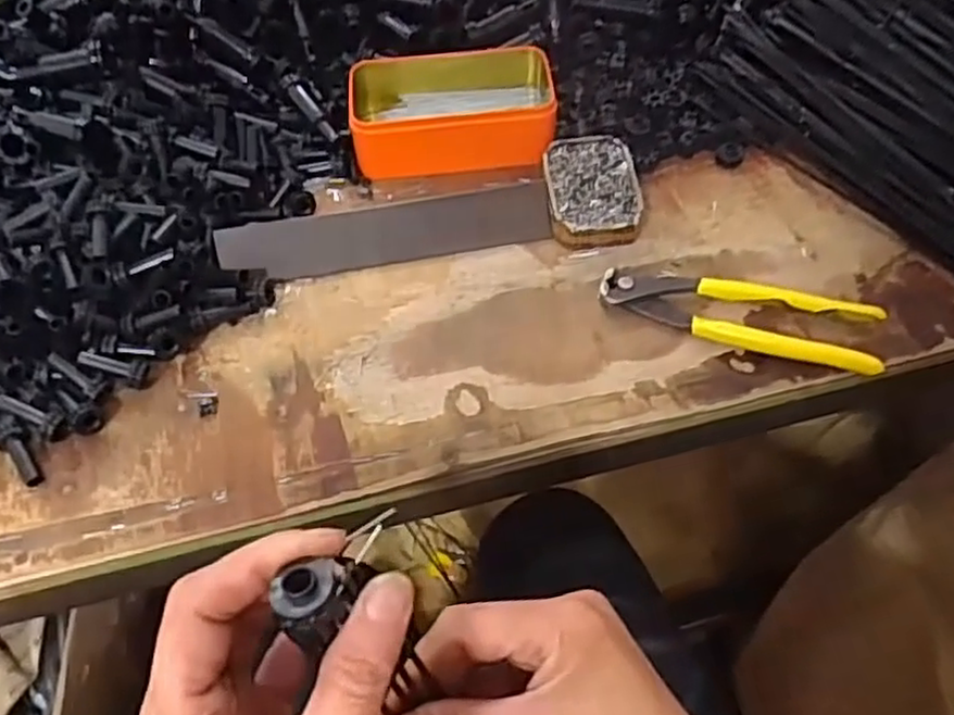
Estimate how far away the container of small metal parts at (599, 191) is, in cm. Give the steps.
Edges: (592, 135), (592, 247)
Real size: about 7.6 cm
Size in the image = 247 - 135 = 112 px
Focal length: about 780 px
Depth = focal length * real size / size in the image = 780 * 7.6 / 112 = 52.9 cm
